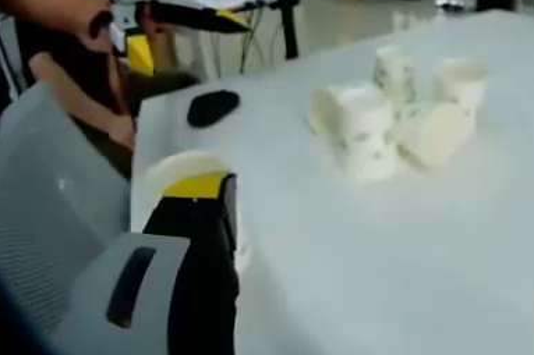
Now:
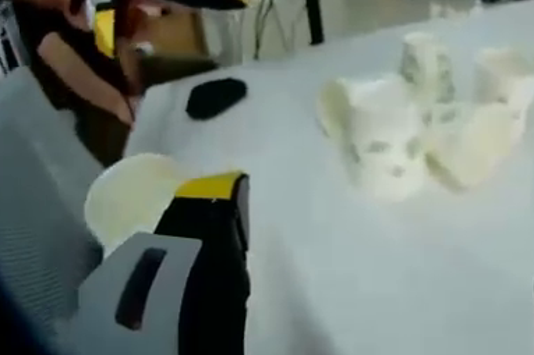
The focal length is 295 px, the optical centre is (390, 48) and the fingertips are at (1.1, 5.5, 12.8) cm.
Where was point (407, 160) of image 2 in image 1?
[384, 147]
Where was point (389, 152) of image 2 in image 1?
[371, 141]
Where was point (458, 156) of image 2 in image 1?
[421, 144]
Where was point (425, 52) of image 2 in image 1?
[393, 64]
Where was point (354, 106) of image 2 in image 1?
[343, 106]
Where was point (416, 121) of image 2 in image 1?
[390, 117]
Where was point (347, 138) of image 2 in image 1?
[336, 133]
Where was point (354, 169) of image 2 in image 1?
[342, 156]
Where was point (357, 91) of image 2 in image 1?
[344, 94]
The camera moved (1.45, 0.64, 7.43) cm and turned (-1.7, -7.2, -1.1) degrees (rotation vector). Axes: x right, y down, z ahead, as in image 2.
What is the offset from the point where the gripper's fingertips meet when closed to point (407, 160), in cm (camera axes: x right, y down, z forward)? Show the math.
Same point in image 1: (384, 147)
Lens distortion: small
Without the rotation = (384, 147) rotated by (1.7, 7.2, 1.1) degrees = (419, 138)
Shift in y = 138 − 160 = -22 px
Pixels from centre = 138 − 48 = 90 px
Depth = (focal length × move down − pixels from centre × move ahead) / shift = (295 × 0.64 − 90 × 7.43) / (-22) = (188.8 − 668.7) / (-22) = -479.9 / (-22) = 21.8 cm
Right of the camera ≈ 1.4 cm
Down from the camera ≈ 8.8 cm
From the fingertips = (right, down, depth) − fingertips = (1.4, 8.8, 21.8) − (1.1, 5.5, 12.8) = (0.3, 3.3, 9.0) cm
Would the fingertips close on that exact spot? no
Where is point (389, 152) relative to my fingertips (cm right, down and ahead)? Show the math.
Same point in image 1: (371, 141)
Lens distortion: small
Without the rotation = (371, 141) rotated by (1.7, 7.2, 1.1) degrees = (406, 131)
Shift in y = 131 − 152 = -21 px
Pixels from centre = 131 − 48 = 83 px
Depth = (focal length × move down − pixels from centre × move ahead) / shift = (295 × 0.64 − 83 × 7.43) / (-21) = (188.8 − 616.69) / (-21) = -427.89 / (-21) = 20.4 cm
Right of the camera ≈ 0.0 cm
Down from the camera ≈ 7.6 cm
From the fingertips = (right, down, depth) − fingertips = (0.0, 7.6, 20.4) − (1.1, 5.5, 12.8) = (-1.1, 2.1, 7.6) cm
Would the fingertips close on that exact spot? no
